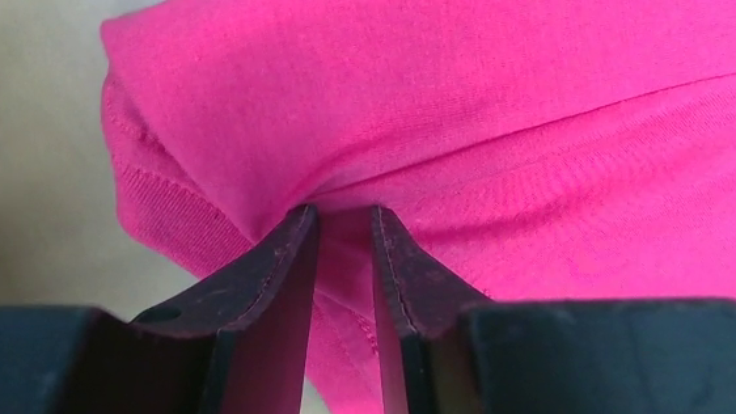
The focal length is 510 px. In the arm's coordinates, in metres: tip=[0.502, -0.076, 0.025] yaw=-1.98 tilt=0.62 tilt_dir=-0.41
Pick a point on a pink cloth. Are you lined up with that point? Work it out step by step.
Pink cloth: at (529, 63)
Going straight down, the gripper lands at: (342, 215)
Gap right in the image ≈ 0.050 m
Gap up in the image ≈ 0.043 m
Image right, in the arm's axes = (cos(yaw), sin(yaw)) = (cos(-1.98), sin(-1.98)) = (-0.398, -0.917)
Image up, in the arm's axes = (-sin(yaw), cos(yaw)) = (0.917, -0.398)
Move = gap right · image right + gap up · image up = 0.050 · (-0.398, -0.917) + 0.043 · (0.917, -0.398) = (0.020, -0.063) m
Goal = tip + move = (0.502, -0.076) + (0.020, -0.063) = (0.522, -0.139) m
Length of the move = √(0.020² + (-0.063)²) = 0.066 m
Lined up (within 0.02 m)? 0.066 ≥ 0.02, so no
